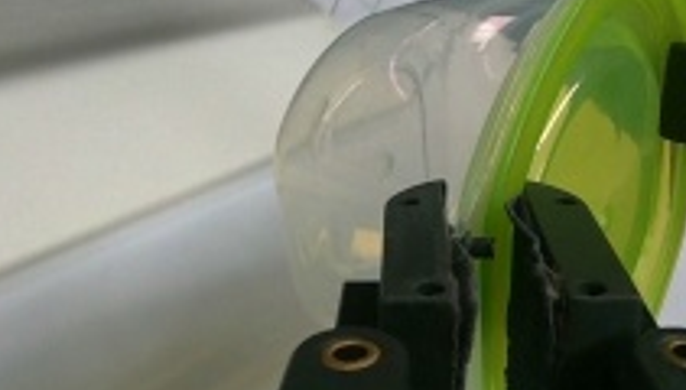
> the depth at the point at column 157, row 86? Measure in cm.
33 centimeters.
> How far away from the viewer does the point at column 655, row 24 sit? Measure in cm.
16 centimeters.
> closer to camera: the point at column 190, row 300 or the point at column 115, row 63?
The point at column 190, row 300.
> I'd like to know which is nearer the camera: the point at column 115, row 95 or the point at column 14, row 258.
The point at column 14, row 258.
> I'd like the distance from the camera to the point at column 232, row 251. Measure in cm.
30 centimeters.
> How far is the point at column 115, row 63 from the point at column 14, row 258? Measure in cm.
11 centimeters.
